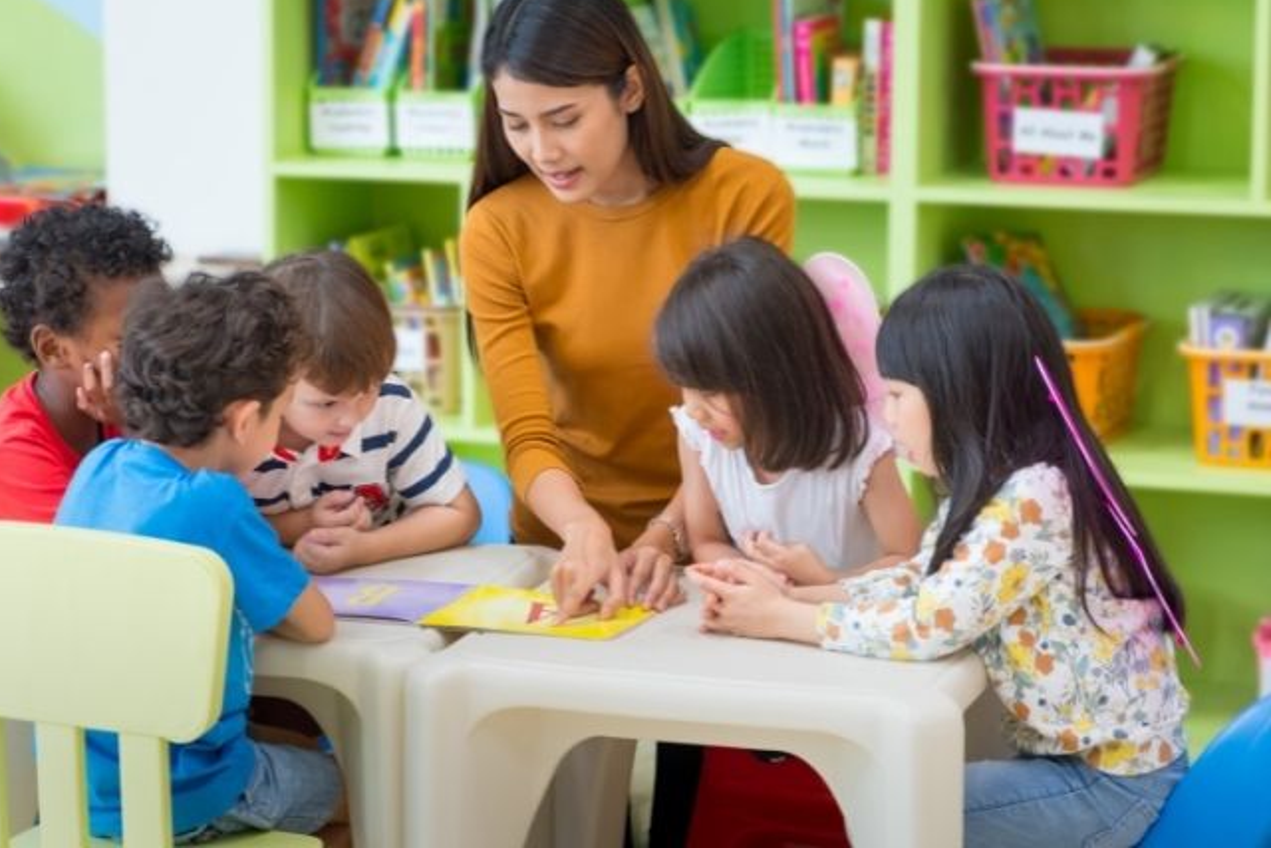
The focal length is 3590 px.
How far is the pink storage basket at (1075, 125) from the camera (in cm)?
551.0
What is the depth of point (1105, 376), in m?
5.674
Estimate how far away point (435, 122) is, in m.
5.915
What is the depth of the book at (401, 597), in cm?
349.5
